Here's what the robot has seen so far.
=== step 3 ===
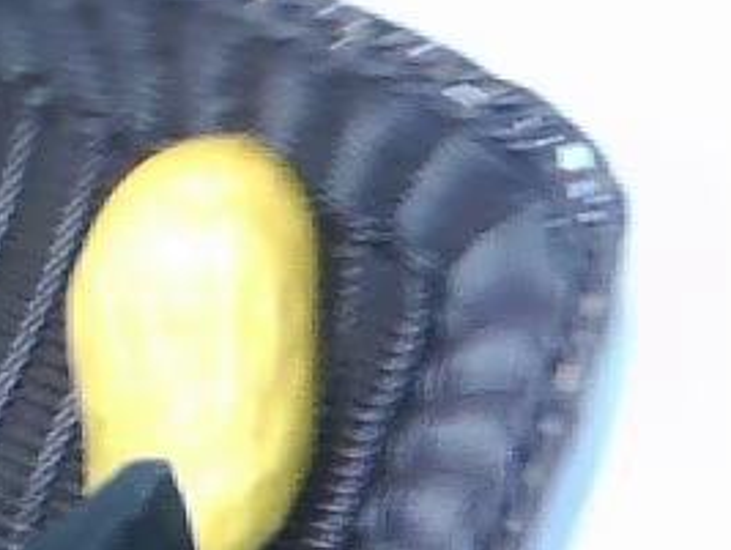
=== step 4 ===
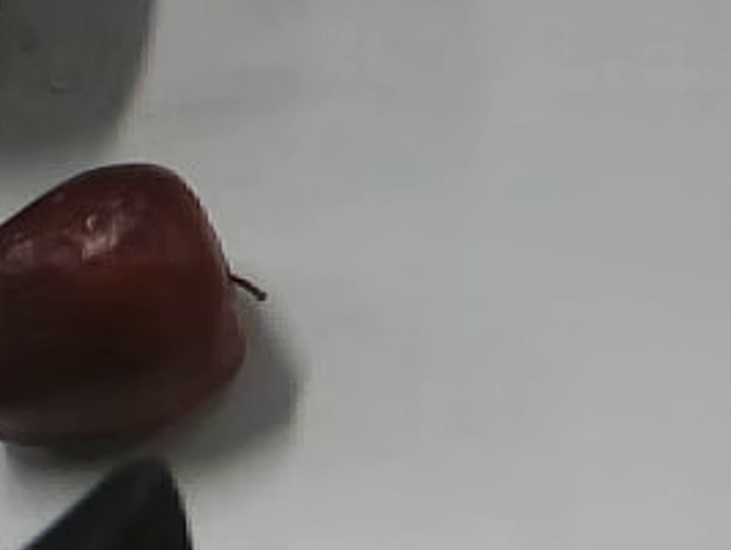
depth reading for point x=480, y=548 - 35.8 centimetres
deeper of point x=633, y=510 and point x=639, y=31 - Point x=639, y=31
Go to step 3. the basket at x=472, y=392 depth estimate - 36.4 centimetres
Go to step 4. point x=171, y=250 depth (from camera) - 35.5 centimetres
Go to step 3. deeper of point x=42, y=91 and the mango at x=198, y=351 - Point x=42, y=91
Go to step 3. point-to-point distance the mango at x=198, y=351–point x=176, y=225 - 3.6 centimetres
